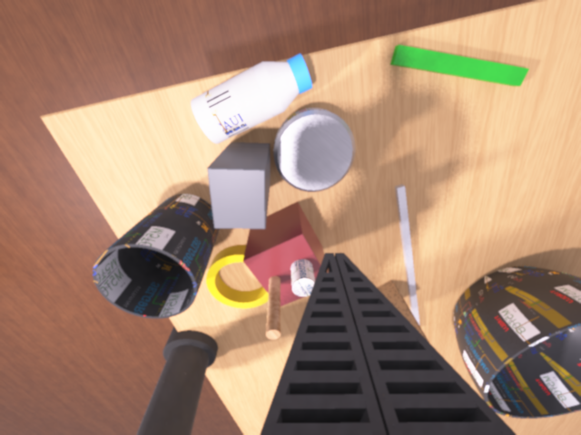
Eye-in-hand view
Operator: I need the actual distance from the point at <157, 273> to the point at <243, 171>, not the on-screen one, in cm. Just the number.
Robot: 18
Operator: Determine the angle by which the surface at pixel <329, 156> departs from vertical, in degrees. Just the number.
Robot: 90
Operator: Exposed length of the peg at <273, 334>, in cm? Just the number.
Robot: 7
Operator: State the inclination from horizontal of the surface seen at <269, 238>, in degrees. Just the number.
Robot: 90
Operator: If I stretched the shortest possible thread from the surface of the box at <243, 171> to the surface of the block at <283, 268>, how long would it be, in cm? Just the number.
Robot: 3
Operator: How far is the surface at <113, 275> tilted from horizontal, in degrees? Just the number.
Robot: 89
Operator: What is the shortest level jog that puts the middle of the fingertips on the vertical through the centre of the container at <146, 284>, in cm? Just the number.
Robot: 17
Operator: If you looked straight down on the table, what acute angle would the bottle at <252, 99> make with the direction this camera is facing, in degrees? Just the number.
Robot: 70
